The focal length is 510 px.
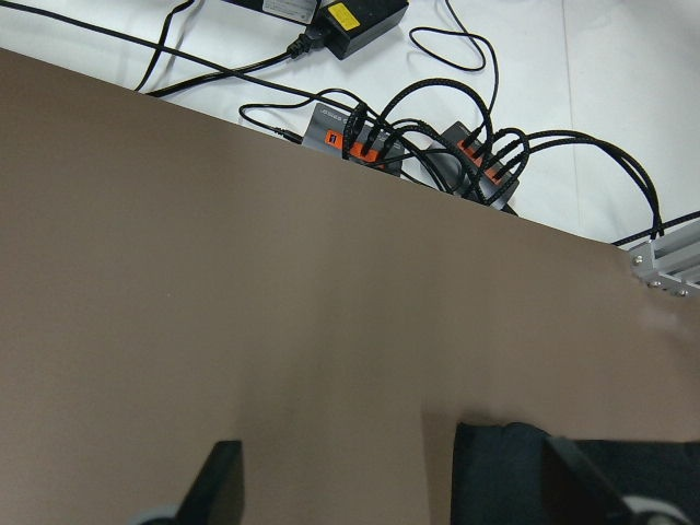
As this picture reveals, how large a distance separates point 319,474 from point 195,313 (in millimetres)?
120

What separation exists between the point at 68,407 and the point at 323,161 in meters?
0.23

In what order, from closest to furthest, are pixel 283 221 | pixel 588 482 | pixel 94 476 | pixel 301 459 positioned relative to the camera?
pixel 588 482, pixel 94 476, pixel 301 459, pixel 283 221

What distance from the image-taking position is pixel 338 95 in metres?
0.51

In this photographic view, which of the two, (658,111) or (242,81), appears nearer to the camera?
(242,81)

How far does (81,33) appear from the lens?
1.430 feet

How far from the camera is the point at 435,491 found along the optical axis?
0.31 metres

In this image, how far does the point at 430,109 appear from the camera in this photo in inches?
21.71

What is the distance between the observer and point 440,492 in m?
0.31

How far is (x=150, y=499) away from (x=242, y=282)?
132 mm

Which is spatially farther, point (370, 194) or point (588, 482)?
point (370, 194)

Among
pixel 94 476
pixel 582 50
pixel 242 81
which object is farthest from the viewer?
pixel 582 50

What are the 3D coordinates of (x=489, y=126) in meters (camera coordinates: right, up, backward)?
(0.110, 0.110, -0.403)

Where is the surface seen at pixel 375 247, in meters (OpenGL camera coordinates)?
(0.018, 0.013, -0.373)

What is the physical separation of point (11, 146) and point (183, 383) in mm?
180

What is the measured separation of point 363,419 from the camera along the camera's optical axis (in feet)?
1.04

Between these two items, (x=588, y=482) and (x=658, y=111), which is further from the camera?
(x=658, y=111)

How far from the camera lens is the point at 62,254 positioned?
29.5 cm

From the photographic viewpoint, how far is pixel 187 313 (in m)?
0.31

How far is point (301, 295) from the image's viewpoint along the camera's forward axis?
338 millimetres

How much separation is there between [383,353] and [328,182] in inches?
5.26

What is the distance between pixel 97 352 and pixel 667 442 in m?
0.41

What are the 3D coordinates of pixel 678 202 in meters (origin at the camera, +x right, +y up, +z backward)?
(0.415, 0.079, -0.642)
